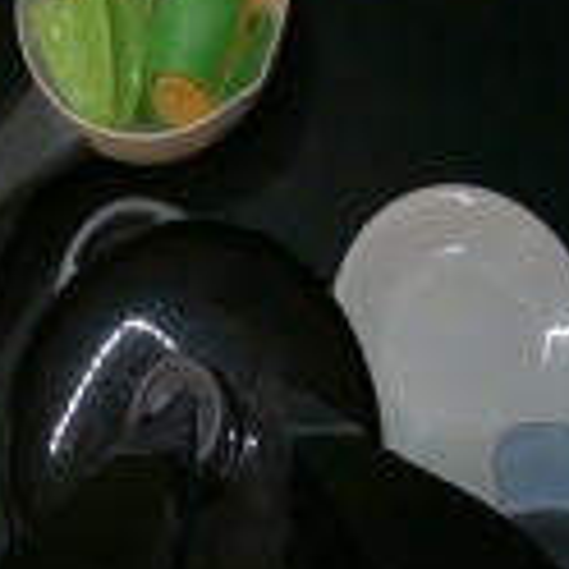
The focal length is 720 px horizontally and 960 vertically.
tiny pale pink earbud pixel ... Not visible.
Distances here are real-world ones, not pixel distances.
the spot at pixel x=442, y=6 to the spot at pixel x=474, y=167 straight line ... 6.3 centimeters.
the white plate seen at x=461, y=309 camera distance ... 28.0 centimeters.
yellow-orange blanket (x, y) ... No yellow-orange blanket in this image.
